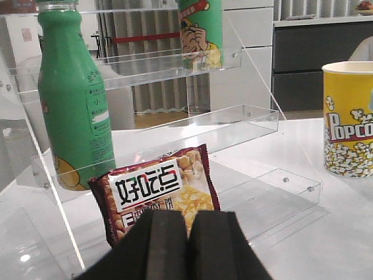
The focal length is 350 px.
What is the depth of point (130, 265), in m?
0.082
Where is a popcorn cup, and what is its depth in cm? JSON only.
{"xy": [357, 118], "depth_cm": 54.3}
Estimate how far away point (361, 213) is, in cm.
48.9
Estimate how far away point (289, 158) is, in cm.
68.5
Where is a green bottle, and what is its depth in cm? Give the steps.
Pixel: (76, 96)
Edge pixels: (40, 99), (104, 86)
Apparent size = sqrt((104 - 40)**2 + (99 - 86)**2) = 65 px
Actual size ~ 6.4 cm
Distance = focal length * actual size / apparent size = 350 * 6.4 / 65 = 34.5 cm
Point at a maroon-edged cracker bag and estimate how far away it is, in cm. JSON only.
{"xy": [157, 191], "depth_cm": 37.0}
